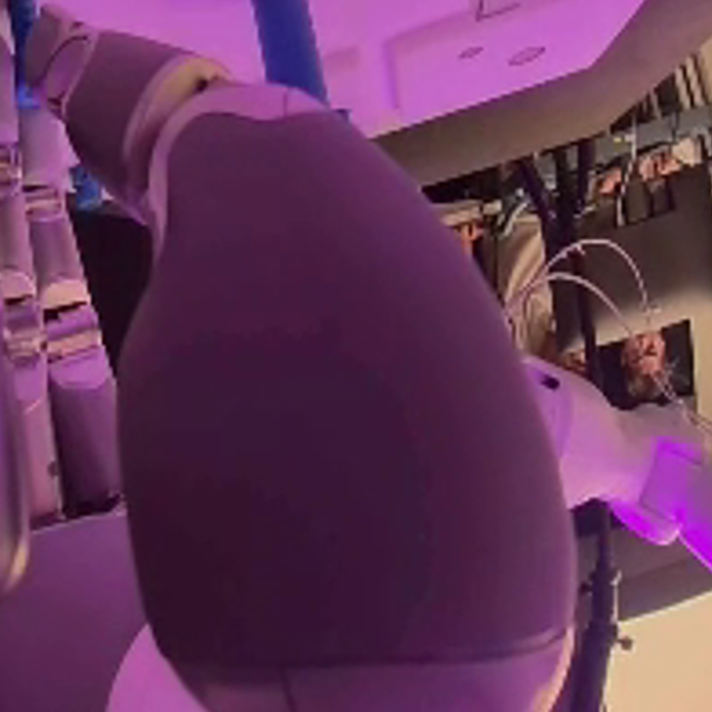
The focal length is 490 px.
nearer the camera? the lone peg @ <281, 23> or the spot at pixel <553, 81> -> the lone peg @ <281, 23>
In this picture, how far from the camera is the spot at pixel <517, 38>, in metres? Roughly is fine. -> 0.24 m
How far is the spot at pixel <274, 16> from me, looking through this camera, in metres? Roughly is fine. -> 0.12 m
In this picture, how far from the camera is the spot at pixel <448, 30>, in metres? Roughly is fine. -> 0.21 m
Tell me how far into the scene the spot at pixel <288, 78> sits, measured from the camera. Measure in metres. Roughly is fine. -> 0.12 m
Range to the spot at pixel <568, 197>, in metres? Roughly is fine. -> 0.85 m
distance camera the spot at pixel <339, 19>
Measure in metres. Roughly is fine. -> 0.18 m
